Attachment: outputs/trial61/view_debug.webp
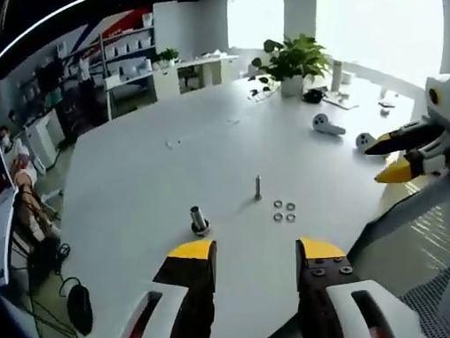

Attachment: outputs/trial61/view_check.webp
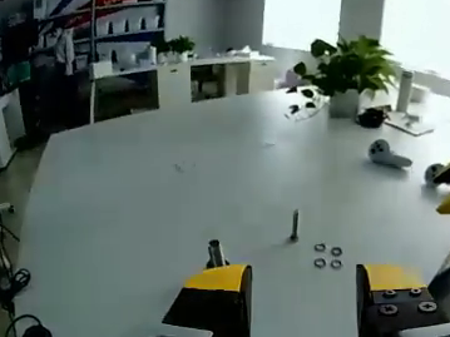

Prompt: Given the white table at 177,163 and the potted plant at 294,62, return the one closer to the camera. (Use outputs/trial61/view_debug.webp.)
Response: the white table

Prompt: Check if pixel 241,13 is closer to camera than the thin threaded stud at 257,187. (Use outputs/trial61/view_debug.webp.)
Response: no

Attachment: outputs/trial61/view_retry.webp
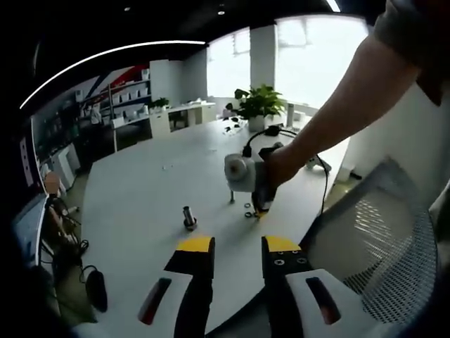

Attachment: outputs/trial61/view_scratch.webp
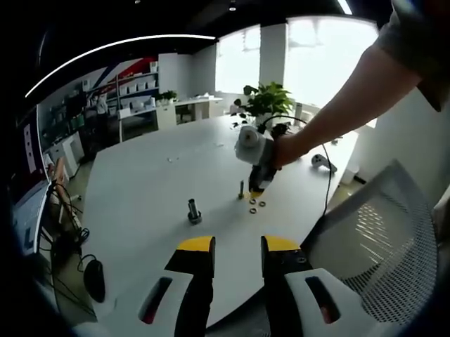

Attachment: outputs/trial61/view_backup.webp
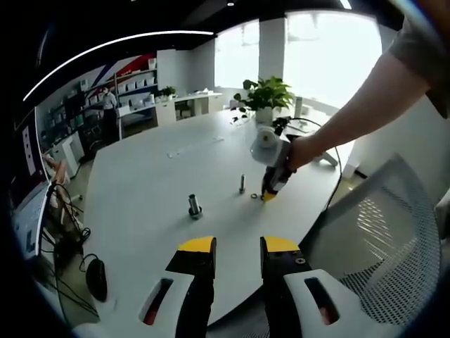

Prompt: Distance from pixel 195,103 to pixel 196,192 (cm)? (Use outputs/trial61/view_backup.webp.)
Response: around 354.7 centimetres

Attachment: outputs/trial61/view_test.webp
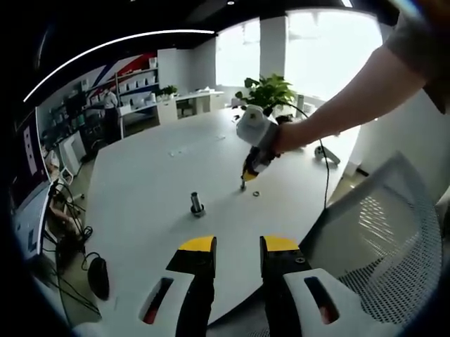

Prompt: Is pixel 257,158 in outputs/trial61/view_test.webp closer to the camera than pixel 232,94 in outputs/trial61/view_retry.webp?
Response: yes

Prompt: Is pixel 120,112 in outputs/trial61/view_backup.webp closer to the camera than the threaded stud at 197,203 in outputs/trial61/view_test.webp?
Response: no

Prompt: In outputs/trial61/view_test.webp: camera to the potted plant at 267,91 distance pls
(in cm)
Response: around 85.9 centimetres

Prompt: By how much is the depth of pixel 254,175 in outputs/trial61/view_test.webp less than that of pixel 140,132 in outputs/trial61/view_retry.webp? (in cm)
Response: 377.2 centimetres

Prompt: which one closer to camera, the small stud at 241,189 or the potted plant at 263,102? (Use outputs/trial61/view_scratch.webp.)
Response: the small stud

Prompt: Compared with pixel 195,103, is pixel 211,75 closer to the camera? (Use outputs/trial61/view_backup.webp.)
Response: no

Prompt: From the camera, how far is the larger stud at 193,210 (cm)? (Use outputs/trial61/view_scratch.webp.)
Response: around 32.4 centimetres

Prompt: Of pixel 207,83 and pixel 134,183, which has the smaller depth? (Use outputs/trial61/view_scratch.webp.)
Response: pixel 134,183

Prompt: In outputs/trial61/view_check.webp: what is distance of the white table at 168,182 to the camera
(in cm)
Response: around 61.1 centimetres

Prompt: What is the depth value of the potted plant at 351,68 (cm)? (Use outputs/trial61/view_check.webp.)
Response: around 85.2 centimetres

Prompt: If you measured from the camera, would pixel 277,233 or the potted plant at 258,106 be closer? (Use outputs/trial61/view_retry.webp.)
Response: pixel 277,233

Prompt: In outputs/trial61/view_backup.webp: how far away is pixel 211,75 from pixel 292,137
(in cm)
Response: around 471.1 centimetres

